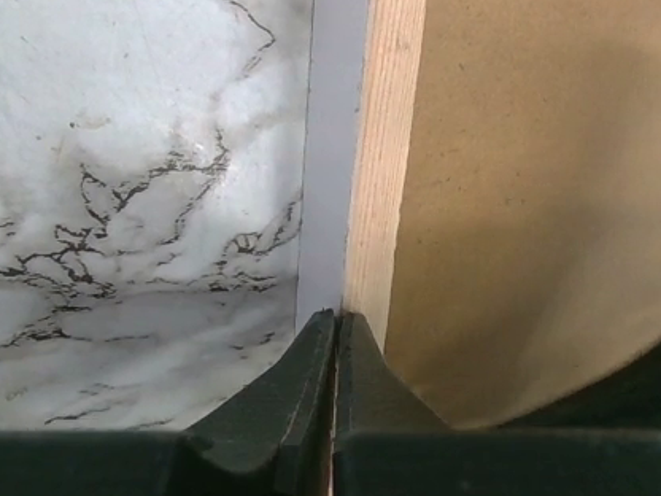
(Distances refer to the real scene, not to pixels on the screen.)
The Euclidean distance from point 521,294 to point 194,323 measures 109 millimetres.
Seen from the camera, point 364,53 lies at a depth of 125 millimetres.
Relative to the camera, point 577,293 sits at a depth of 221 millimetres.
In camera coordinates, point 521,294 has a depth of 204 millimetres.
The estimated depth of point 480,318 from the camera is 197 millimetres.
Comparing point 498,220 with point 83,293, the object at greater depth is point 498,220.
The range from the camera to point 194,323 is 152 millimetres.
